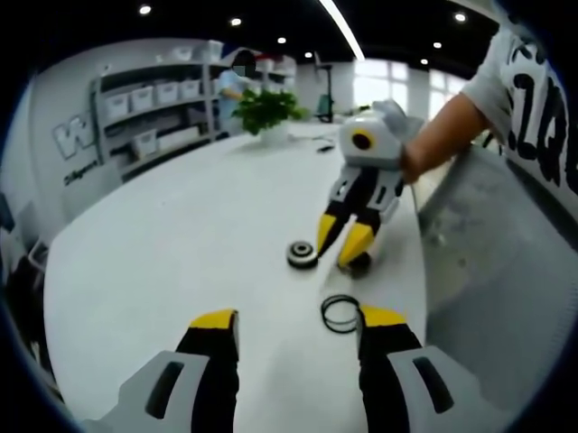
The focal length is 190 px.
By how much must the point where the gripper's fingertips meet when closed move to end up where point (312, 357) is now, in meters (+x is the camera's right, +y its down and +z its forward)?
(0.015, 0.069, 0.031)

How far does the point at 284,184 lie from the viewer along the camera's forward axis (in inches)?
18.76

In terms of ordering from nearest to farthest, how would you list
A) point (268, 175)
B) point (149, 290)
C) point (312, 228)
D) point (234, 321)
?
point (234, 321) → point (149, 290) → point (312, 228) → point (268, 175)

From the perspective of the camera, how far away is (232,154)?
80.9 cm

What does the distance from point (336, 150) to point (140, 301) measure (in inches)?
32.52

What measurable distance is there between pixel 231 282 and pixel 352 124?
24.2cm

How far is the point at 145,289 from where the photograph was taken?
0.679 feet

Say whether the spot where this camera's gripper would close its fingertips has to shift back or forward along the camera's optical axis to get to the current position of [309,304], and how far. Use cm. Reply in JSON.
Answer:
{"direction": "forward", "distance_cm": 8.4}

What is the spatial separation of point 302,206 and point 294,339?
263 millimetres

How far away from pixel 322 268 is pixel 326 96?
2.138 metres

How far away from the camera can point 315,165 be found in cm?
59.9

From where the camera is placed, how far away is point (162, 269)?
0.794ft

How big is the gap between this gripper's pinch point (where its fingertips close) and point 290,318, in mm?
83

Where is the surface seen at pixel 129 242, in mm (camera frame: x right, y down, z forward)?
(-350, 44, 299)

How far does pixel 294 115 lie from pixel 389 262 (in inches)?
31.61

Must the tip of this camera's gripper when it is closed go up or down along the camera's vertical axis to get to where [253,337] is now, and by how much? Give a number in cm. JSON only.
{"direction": "down", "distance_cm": 5.9}

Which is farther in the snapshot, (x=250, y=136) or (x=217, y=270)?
(x=250, y=136)

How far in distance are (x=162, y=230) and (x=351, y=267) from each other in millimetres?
362

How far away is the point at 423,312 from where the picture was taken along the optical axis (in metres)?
0.168

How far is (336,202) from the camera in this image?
22.8cm

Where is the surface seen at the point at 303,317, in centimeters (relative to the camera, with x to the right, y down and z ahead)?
(1.1, 10.2, 18.5)

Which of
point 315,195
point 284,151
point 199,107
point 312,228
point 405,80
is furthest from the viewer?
point 405,80

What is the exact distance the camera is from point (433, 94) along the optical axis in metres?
2.854

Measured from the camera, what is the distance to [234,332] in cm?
8.0

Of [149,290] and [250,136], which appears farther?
[250,136]

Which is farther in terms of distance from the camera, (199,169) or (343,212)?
(199,169)

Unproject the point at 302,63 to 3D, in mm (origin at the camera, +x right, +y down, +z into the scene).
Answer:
(235, -4151, 3766)
